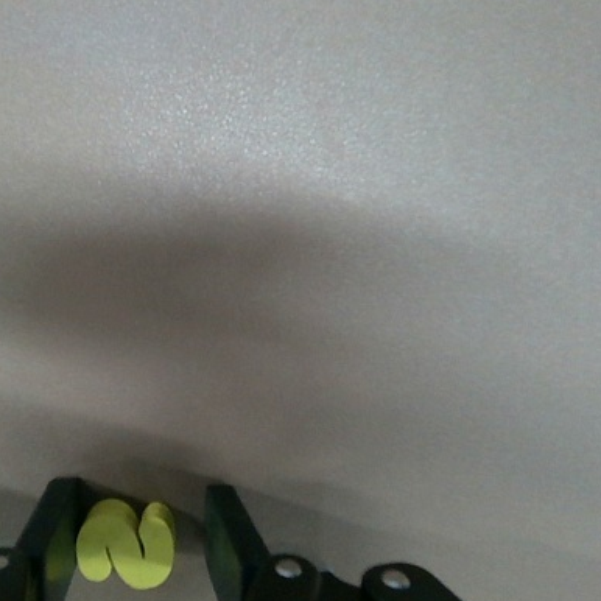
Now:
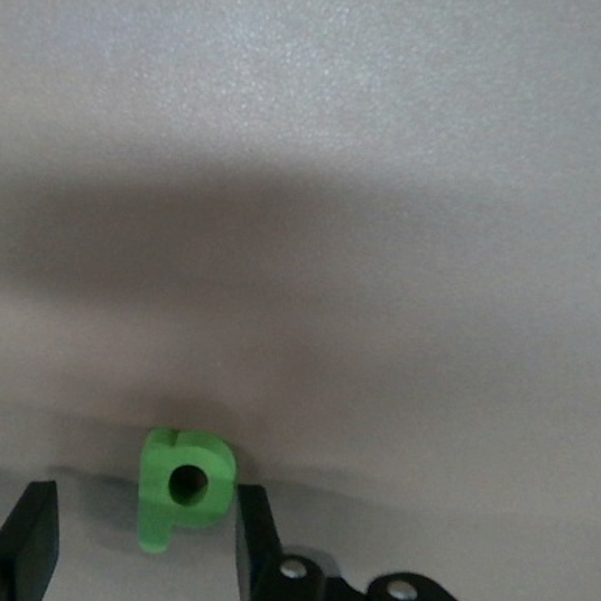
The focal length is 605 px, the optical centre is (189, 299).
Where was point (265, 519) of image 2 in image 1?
on the gripper
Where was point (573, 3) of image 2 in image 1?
[295, 307]
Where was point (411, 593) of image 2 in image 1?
on the gripper
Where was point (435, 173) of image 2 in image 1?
[179, 437]
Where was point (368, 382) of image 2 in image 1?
out of view
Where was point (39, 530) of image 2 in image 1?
on the gripper
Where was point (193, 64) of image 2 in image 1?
out of view
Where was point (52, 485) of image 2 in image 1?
on the gripper
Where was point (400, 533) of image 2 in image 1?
out of view
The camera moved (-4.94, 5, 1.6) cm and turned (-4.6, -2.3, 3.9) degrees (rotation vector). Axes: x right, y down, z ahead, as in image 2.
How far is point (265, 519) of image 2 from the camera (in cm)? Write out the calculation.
In image 1: it moves with the camera, so can't triangulate
Estimated depth ≈ 13.6 cm
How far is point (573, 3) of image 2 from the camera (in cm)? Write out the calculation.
In image 1: (295, 307)
Lens distortion: small
Without the rotation = (295, 307) rotated by (4.6, 2.3, -3.9) degrees = (319, 250)
Shift in x = 319 - 573 = -254 px
Pixels from centre = 319 - 189 = 130 px
Depth = (focal length · move right - pixels from centre · move ahead) / shift = (605 · (-4.94) - 130 · 1.6) / (-254) = (-2988.7 - 208) / (-254) = -3196.7 / (-254) = 12.6 cm
